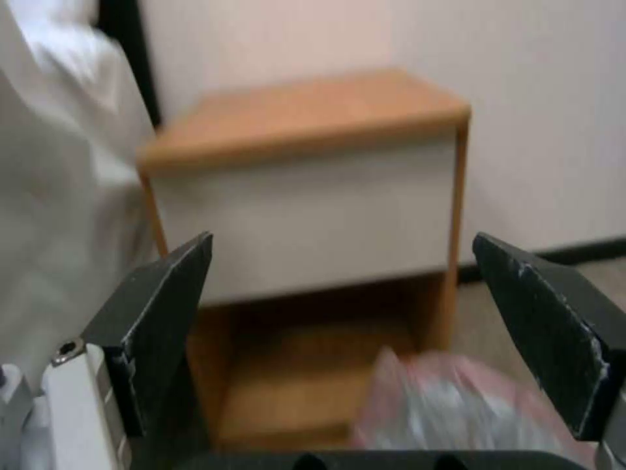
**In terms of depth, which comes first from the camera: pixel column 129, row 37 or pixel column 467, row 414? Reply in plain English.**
From the camera's viewpoint, the closer of pixel column 129, row 37 and pixel column 467, row 414 is pixel column 467, row 414.

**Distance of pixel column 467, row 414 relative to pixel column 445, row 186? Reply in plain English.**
Taking depth into account, pixel column 445, row 186 and pixel column 467, row 414 are 8.1 inches apart.

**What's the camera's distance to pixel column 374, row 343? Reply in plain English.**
The camera sees pixel column 374, row 343 at a depth of 25.1 inches.

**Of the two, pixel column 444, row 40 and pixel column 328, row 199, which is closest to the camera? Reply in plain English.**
Of the two, pixel column 444, row 40 and pixel column 328, row 199, the one nearest the camera is pixel column 328, row 199.

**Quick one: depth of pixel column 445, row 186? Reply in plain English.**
The camera is separated from pixel column 445, row 186 by 15.2 inches.

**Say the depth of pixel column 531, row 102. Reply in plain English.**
Looking through the camera, pixel column 531, row 102 is about 27.0 inches away.

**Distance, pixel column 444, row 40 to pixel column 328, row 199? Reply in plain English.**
In the real scene, pixel column 444, row 40 and pixel column 328, row 199 are separated by 17.1 inches, point to point.

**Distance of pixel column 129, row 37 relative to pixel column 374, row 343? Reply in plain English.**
The direct distance between pixel column 374, row 343 and pixel column 129, row 37 works out to 25.0 inches.

